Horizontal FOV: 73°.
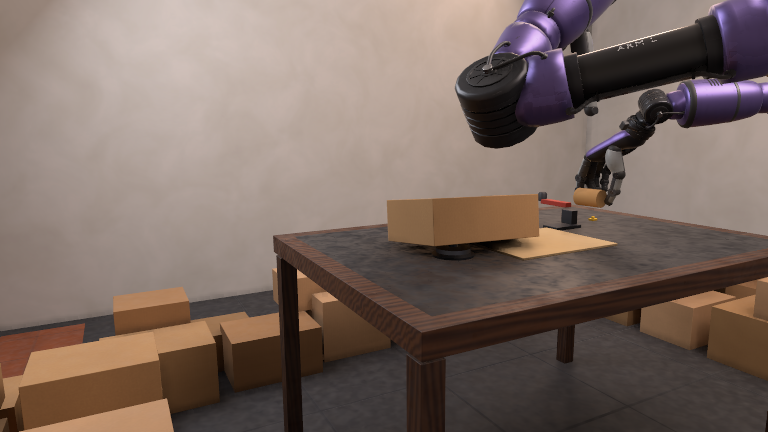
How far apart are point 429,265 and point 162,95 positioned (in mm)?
2424

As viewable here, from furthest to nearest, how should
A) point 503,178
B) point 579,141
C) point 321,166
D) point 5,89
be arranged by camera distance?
point 579,141 > point 503,178 > point 321,166 > point 5,89

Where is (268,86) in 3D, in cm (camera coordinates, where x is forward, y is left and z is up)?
(341.6, 75.9, 85.1)

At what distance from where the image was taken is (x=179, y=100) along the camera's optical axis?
318.2 cm

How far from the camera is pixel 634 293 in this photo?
3.956 ft

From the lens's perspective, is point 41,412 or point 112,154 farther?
point 112,154

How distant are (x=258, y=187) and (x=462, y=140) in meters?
1.68

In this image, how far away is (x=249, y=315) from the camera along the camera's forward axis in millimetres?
3137

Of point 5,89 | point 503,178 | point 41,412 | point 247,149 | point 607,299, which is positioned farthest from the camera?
point 503,178

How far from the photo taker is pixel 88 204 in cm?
303.8

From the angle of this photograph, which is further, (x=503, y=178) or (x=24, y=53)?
(x=503, y=178)

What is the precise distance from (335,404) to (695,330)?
1.82 m

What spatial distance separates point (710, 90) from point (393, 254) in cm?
103.1

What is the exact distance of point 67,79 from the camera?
2.90 metres

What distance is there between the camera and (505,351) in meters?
2.60

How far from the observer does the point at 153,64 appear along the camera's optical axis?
308.9 cm

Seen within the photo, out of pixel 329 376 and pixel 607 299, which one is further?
pixel 329 376

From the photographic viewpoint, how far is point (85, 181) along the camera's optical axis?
3.02 meters

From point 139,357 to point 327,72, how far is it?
96.88 inches

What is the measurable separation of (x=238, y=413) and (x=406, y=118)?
2.52 m

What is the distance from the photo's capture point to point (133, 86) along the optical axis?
3.06 meters

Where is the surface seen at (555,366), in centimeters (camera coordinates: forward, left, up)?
(242.9, -80.1, -70.3)

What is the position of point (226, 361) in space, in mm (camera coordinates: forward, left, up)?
(2342, 709, -655)
